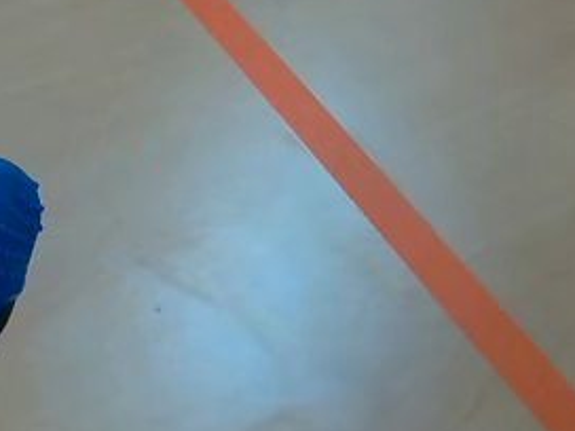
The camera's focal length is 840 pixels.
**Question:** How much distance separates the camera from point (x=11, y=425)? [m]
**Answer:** 0.272 m

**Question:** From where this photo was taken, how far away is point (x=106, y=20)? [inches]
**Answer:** 14.8 in

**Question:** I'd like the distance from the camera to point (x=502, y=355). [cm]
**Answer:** 29.6 cm

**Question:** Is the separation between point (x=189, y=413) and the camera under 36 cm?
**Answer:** Yes

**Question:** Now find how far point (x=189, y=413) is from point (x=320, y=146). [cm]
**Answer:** 12.3 cm

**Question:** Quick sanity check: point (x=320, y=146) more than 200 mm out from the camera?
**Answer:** Yes

